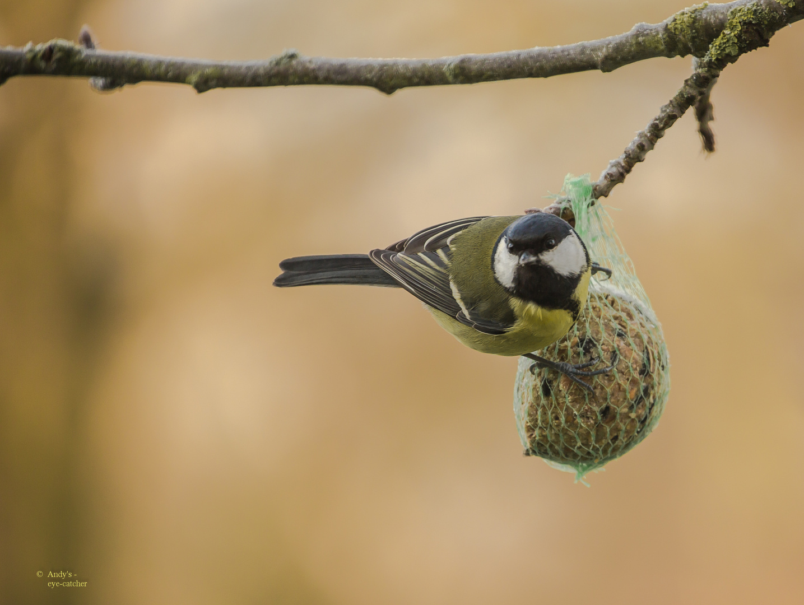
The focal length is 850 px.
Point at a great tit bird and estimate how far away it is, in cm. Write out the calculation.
Location: (478, 279)
Edges: (283, 260), (584, 294)
Size in pixels = √((584 − 283)² + (294 − 260)²) = 303 px
True size ≈ 12.7 cm
Distance from the camera = focal length × true size / size in pixels = 850 × 12.7 / 303 = 35.6 cm
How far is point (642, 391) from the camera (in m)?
0.34
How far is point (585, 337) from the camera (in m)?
0.35
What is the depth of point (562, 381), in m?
0.34
